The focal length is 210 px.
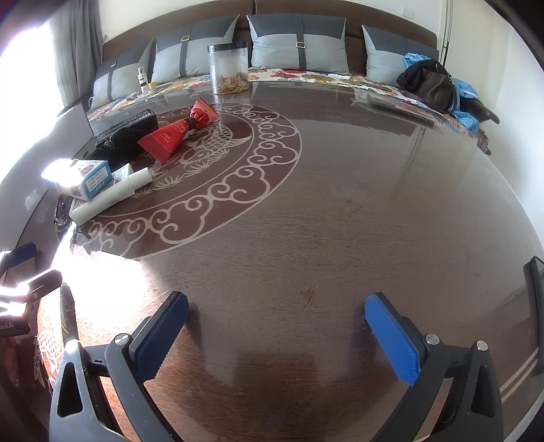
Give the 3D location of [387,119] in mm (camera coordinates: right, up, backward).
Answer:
(199, 201, -292)

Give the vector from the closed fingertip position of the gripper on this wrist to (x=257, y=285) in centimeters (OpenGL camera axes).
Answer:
(-1.1, 0.6, 0.8)

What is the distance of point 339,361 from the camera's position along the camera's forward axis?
9.3 cm

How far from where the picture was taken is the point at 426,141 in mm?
255

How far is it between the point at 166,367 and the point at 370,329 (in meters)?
0.12

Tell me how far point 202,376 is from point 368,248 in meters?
0.13

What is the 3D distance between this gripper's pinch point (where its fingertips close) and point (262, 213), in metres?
0.06

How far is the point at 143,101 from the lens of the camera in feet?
1.43

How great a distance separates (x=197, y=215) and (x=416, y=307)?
6.73 inches

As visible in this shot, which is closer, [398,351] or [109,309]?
[398,351]

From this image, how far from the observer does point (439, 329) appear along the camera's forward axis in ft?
0.31

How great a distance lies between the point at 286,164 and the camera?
0.19 m

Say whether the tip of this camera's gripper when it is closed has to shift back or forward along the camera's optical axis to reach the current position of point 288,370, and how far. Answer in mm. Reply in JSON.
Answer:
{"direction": "back", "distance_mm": 38}

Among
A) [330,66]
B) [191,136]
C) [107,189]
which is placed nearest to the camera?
[107,189]

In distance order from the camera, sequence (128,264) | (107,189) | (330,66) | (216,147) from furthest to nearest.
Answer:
(330,66)
(216,147)
(107,189)
(128,264)

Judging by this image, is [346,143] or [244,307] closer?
[244,307]

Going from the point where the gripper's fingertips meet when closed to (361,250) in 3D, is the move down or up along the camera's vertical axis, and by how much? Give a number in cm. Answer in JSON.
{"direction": "up", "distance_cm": 2.4}

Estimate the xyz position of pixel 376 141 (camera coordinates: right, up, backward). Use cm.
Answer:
(13.3, 11.9, -23.2)

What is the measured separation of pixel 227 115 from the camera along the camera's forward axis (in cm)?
27.8

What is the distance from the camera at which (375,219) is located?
152 millimetres

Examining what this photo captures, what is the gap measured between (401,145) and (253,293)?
10.60 inches

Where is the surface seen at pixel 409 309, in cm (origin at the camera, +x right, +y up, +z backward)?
(8.6, -4.9, -10.7)

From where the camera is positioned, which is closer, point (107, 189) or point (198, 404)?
point (198, 404)

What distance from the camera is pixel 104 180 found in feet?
0.52

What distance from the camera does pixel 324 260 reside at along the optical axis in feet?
0.43

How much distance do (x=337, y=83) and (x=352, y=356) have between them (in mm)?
961

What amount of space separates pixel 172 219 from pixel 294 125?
19.3 centimetres
